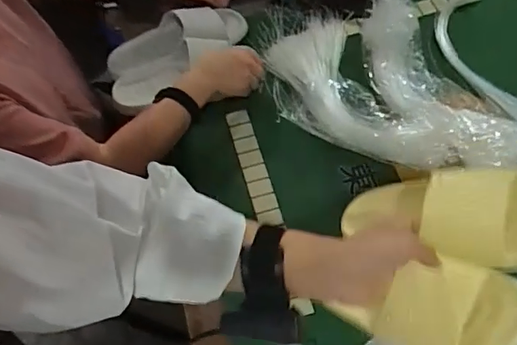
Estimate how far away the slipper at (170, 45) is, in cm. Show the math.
Edges: (107, 58), (246, 21)
Actual size parallel to the image plane ≈ 26.8 cm
Size in pixels = √((246 - 107)² + (58 - 21)²) = 144 px
Focal length ≈ 480 px
Depth = focal length × actual size / size in pixels = 480 × 26.8 / 144 = 89.3 cm
